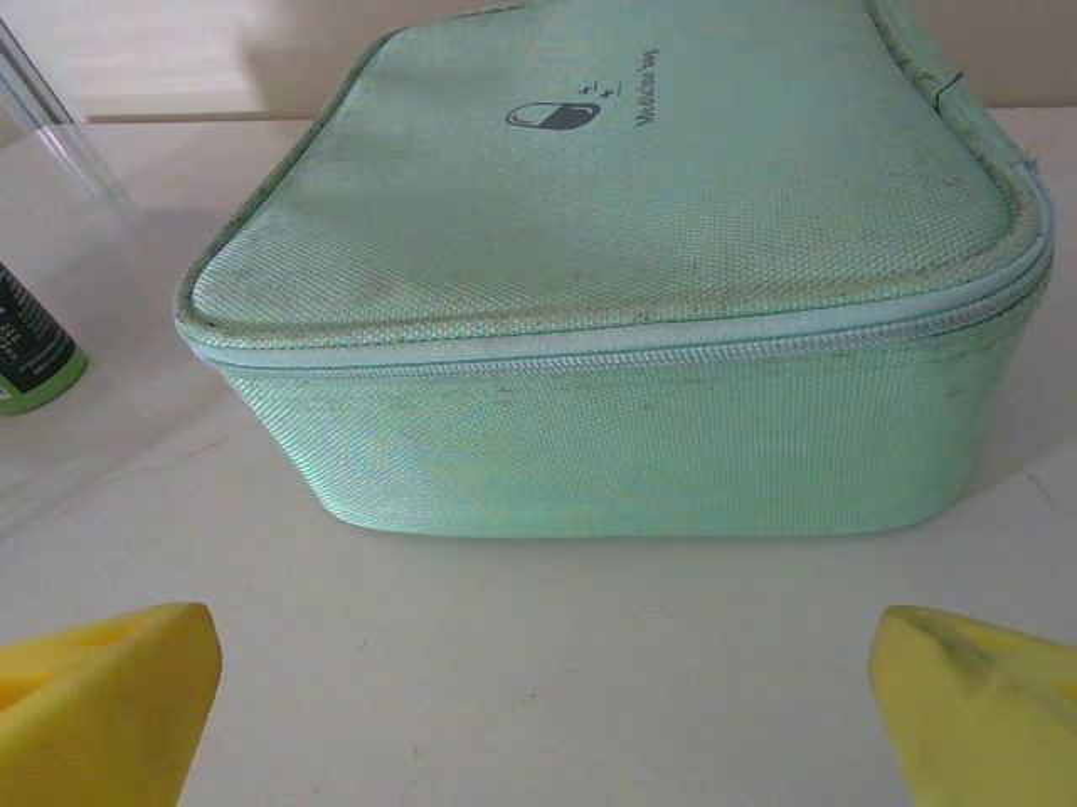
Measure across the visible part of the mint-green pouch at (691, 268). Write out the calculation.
Real span ≈ 21.5 cm
Opposite edges: (192, 268), (1047, 268)
Span in pixels = 1047 − 192 = 855 px
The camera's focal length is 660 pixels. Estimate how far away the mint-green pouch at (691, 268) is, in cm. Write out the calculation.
Distance from the camera = focal length × real span ÷ span in pixels = 660 × 21.5 ÷ 855 = 16.6 cm
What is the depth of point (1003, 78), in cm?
35.8
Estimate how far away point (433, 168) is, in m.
0.219
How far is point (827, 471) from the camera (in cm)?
16.6
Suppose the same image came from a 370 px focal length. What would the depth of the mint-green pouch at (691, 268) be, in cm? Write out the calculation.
Distance from the camera = focal length × real span ÷ span in pixels = 370 × 21.5 ÷ 855 = 9.3 cm
